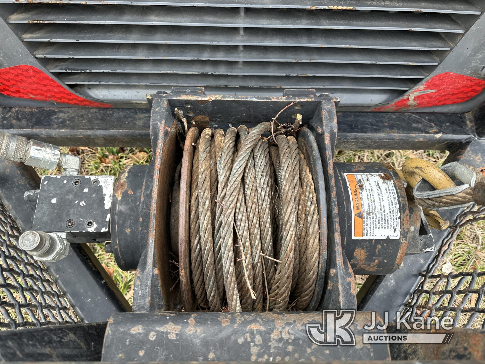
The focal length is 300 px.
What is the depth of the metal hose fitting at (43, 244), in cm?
42.9
